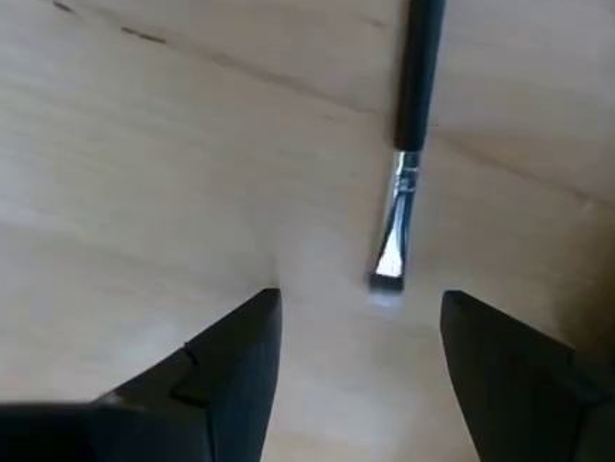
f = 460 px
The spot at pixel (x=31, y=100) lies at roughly 9.0 cm from the camera.
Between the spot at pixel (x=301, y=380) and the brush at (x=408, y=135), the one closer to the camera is the brush at (x=408, y=135).
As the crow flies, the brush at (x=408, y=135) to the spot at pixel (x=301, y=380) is 7.3 cm.
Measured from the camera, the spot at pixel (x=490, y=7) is 8.8 cm away.
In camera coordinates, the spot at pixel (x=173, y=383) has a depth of 6.3 cm.
